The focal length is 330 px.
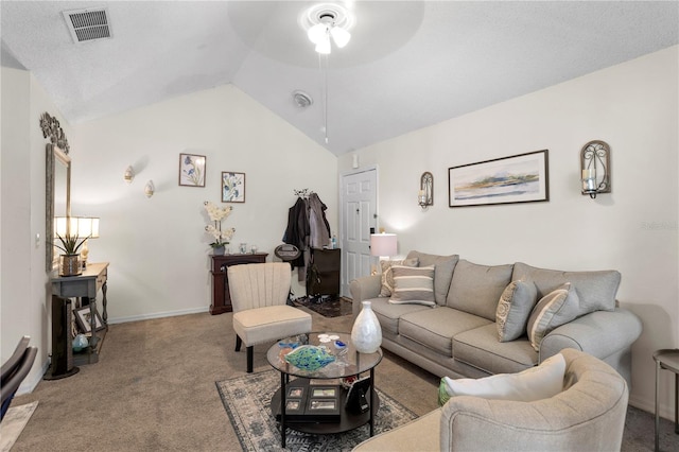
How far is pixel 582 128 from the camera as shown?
2.47 m

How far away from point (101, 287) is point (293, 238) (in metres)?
2.41

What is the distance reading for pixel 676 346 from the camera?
2.03 metres

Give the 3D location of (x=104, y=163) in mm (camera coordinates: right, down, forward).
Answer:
(-2809, -742, 3908)

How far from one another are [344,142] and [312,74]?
1.41m

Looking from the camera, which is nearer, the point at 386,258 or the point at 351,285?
the point at 351,285

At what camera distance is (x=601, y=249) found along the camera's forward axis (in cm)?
237

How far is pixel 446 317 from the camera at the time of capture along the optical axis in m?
2.66

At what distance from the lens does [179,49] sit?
293 cm

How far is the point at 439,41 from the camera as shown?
2.61 m

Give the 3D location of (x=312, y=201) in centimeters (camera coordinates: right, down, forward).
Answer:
(-42, -39, 512)

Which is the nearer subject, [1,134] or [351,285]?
[1,134]

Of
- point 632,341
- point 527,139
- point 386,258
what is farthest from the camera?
point 386,258

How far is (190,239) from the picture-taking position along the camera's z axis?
440cm

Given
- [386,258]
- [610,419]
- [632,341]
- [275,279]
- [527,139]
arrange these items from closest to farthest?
[610,419] → [632,341] → [527,139] → [275,279] → [386,258]

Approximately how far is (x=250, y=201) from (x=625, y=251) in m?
4.19

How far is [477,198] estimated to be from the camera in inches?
127

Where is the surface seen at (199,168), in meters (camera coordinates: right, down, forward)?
(-1.90, -0.79, 4.45)

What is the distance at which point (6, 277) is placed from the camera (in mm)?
2275

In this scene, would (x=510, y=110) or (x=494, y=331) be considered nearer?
(x=494, y=331)

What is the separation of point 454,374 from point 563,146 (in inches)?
76.6

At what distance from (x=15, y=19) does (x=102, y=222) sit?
99.5 inches

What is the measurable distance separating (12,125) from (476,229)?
3854 mm
